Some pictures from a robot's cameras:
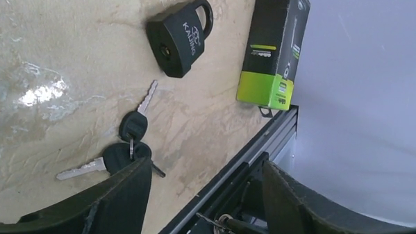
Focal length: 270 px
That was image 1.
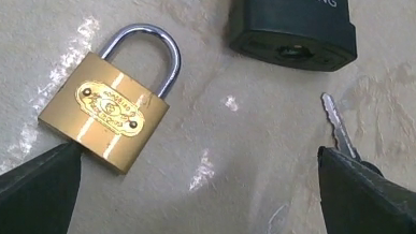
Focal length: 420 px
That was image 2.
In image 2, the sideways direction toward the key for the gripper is right.
